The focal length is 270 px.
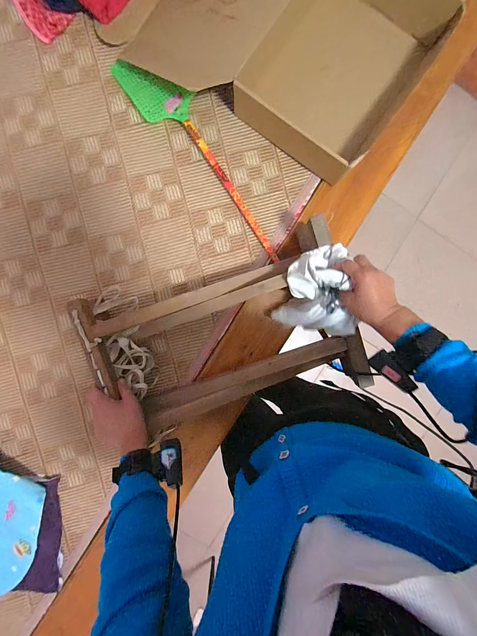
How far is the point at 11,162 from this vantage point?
1.859 feet

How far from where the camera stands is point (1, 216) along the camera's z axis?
22.64 inches

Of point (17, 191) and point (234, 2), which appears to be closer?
point (234, 2)

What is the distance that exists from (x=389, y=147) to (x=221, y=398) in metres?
0.617

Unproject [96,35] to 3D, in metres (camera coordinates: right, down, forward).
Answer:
(-0.287, -0.573, 0.556)

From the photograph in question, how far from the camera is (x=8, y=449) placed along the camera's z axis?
1.927ft

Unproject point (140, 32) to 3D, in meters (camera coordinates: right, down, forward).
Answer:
(-0.199, -0.579, 0.556)

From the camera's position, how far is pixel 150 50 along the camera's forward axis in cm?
54.2

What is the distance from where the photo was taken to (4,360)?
59.7 centimetres

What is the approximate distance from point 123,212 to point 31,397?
447 mm

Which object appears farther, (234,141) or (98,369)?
(234,141)

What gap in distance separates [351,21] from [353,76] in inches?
3.46

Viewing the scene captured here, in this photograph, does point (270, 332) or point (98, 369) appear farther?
point (270, 332)

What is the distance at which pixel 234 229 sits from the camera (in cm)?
59.4

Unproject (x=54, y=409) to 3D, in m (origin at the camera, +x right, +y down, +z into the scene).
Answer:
(-0.403, 0.201, 0.601)

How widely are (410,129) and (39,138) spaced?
0.775 meters

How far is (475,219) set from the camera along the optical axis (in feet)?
6.012

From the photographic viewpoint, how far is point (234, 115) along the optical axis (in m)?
0.581

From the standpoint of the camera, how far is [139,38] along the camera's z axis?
554 millimetres

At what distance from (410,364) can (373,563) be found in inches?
11.18

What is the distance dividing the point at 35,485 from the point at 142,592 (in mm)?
418
